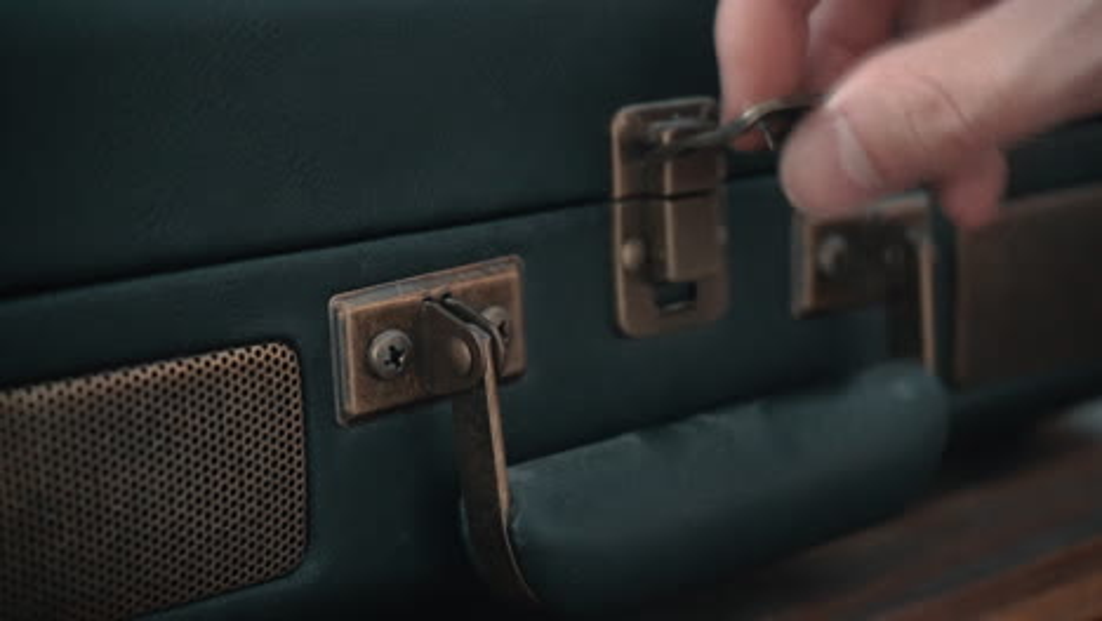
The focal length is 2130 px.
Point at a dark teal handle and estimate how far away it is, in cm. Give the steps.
Location: (721, 490)
Edge pixels: (519, 551), (947, 419)
Size in the image = √((947 − 519)² + (551 − 419)²) = 448 px
Actual size ≈ 8.4 cm
Distance from the camera = focal length × actual size / size in the image = 2130 × 8.4 / 448 = 39.9 cm
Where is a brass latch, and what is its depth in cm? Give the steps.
Location: (676, 208)
Edge pixels: (644, 335), (705, 97)
Size in the image = √((705 − 644)² + (335 − 97)²) = 246 px
Actual size ≈ 4.7 cm
Distance from the camera = focal length × actual size / size in the image = 2130 × 4.7 / 246 = 40.7 cm
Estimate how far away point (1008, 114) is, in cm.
36.2
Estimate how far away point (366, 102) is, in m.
0.365
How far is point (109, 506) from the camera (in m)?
0.352
